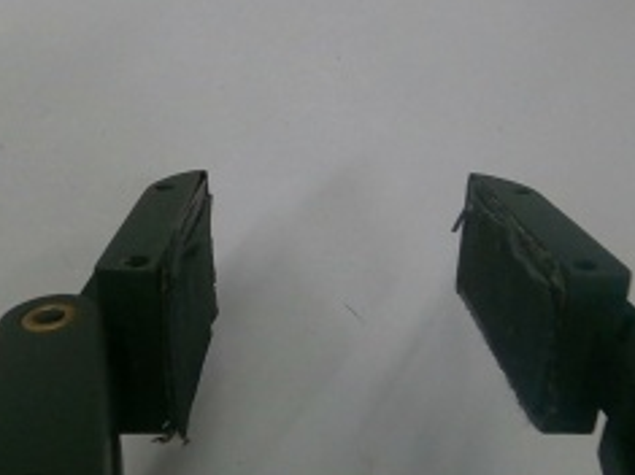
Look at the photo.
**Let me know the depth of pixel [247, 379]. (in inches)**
About 4.7 inches from the camera.

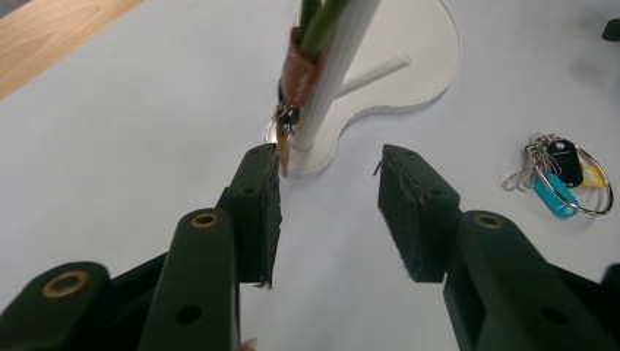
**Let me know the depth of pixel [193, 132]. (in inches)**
About 10.2 inches from the camera.

